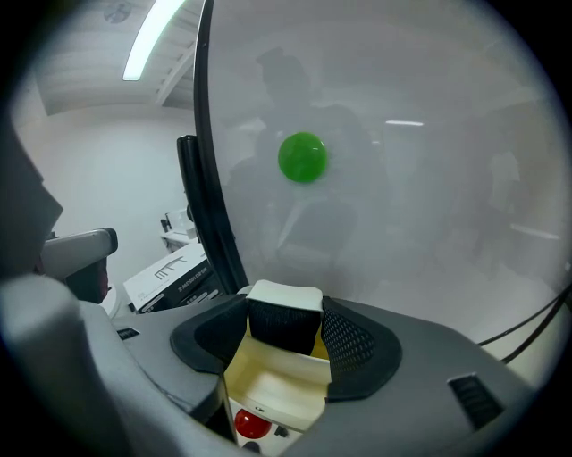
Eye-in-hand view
- the surface at (407, 219) z distance from camera (inches): 3.2
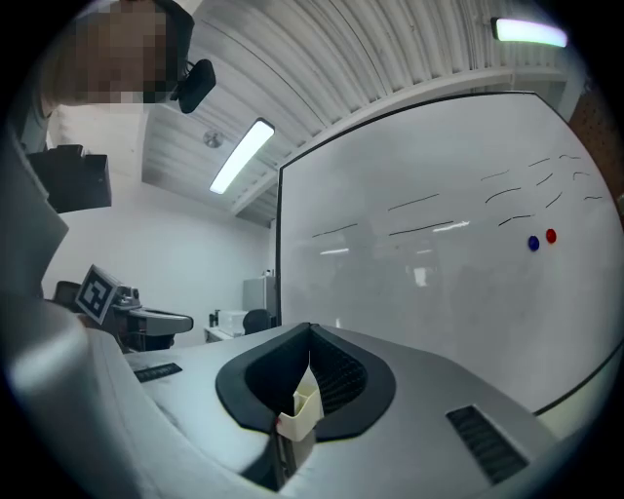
- the surface at (192, 151) z distance from camera (inches): 55.4
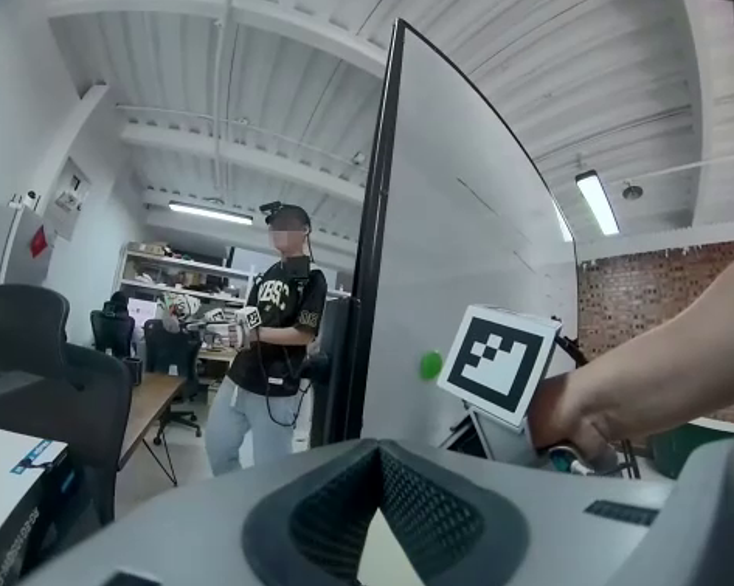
- the surface at (222, 200) z distance from camera (inches): 133.5
